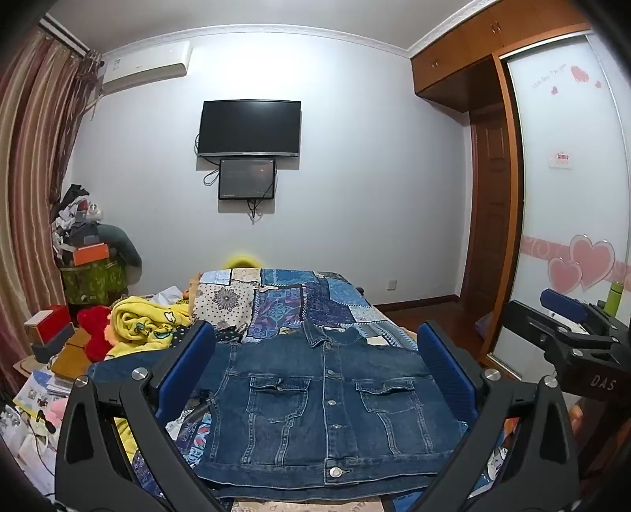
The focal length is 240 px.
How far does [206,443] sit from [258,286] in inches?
27.65

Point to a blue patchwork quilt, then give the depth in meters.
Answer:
[300,303], 0.882 meters

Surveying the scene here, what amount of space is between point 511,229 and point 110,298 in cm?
259.5

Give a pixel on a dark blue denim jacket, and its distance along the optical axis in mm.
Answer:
[316, 410], 394 mm

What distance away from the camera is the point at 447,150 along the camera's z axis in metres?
1.967

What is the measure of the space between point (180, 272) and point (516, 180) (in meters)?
2.335

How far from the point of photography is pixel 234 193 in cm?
157.8

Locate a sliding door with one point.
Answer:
(568, 197)

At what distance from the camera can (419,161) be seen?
192.0cm

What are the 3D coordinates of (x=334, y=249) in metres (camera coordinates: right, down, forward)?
(0.146, -0.029, 1.914)

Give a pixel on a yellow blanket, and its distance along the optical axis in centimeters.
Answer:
(146, 323), 57.2 centimeters

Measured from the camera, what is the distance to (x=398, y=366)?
1.748 ft

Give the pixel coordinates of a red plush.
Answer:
[93,331]

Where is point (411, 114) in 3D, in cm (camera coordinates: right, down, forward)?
(85.9, -126.1, 181.3)

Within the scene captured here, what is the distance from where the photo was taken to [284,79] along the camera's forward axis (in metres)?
1.526

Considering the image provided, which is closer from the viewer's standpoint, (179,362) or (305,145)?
(179,362)

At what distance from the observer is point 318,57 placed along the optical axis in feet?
5.023

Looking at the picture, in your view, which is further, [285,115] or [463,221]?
[463,221]

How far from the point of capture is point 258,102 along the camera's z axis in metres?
1.478

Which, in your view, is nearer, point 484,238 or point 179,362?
point 179,362

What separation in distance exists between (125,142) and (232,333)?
5.891 feet

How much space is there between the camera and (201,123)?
1.415m
